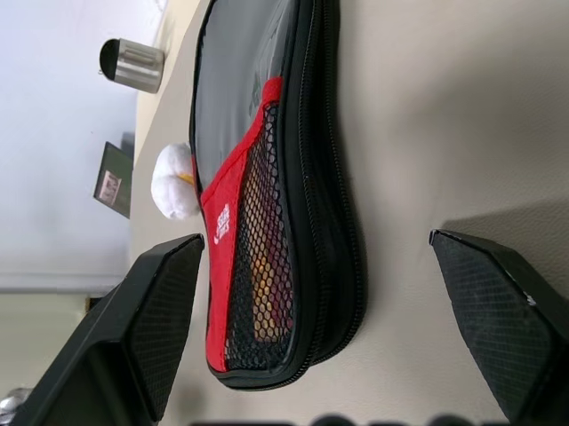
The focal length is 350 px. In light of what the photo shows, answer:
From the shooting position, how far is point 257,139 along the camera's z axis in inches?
5.41

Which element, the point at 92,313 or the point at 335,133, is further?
the point at 335,133

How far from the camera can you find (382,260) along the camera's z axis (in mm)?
119

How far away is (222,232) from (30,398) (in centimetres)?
14.4

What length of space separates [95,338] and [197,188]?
0.26 metres

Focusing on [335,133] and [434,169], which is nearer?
[434,169]

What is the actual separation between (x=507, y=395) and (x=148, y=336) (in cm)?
7.2

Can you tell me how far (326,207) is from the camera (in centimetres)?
12.5

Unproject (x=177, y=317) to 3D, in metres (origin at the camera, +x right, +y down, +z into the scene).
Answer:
(-0.024, 0.024, 0.080)

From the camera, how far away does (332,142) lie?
144 millimetres

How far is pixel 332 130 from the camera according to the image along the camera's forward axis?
5.81 inches

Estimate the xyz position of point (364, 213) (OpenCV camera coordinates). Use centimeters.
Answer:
(3.1, 0.0, 12.9)

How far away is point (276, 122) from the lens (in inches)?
5.24

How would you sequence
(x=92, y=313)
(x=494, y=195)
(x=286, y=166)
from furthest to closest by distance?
(x=286, y=166), (x=494, y=195), (x=92, y=313)

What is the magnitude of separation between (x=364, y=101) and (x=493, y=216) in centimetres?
6.7

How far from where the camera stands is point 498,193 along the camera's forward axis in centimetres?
9.1

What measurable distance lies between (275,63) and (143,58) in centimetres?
55.5

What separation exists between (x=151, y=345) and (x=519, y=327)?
7.0cm

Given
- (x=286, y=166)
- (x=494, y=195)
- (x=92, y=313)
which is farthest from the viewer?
(x=286, y=166)

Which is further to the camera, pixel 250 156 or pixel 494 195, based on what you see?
pixel 250 156

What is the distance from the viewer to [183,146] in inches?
13.27

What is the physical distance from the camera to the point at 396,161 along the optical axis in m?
0.12

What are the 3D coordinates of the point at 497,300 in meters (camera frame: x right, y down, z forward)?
(0.045, 0.018, 0.072)
